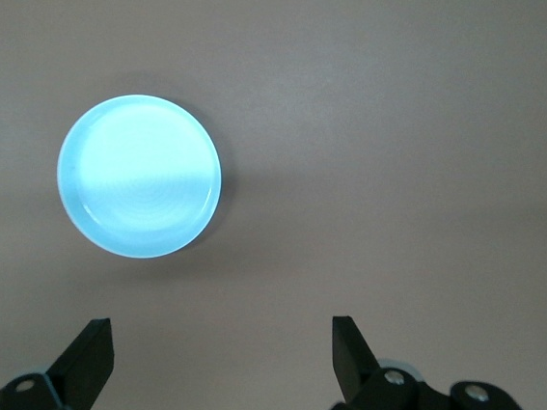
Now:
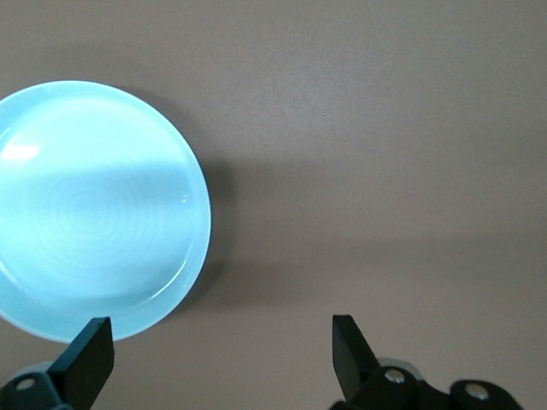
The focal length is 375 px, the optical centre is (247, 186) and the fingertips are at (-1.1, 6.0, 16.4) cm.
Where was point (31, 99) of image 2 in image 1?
[111, 107]
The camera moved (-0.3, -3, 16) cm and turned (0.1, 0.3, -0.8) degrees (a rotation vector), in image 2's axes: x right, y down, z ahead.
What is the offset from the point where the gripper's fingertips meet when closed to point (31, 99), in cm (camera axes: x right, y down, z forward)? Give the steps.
In image 1: (111, 107)
Lens distortion: small
Corrected for the turn = (111, 107) rotated by (-0.1, -0.3, 0.8) degrees = (110, 106)
Shift in x = 110 - 31 = 79 px
Pixels from centre = 110 - 247 = -137 px
Depth = (focal length * move right - pixels from centre * move ahead) / shift = (375 * (-0.3) - (-137) * 16) / 79 = (-112.5 - (-2192)) / 79 = 2079.5 / 79 = 26.3 cm
Right of the camera ~ -15.3 cm
Down from the camera ~ -6.2 cm
From the fingertips = (right, down, depth) - fingertips = (-15.3, -6.2, 26.3) - (-1.1, 6.0, 16.4) = (-14.2, -12.2, 9.9) cm
Is that point where the fingertips would close? no
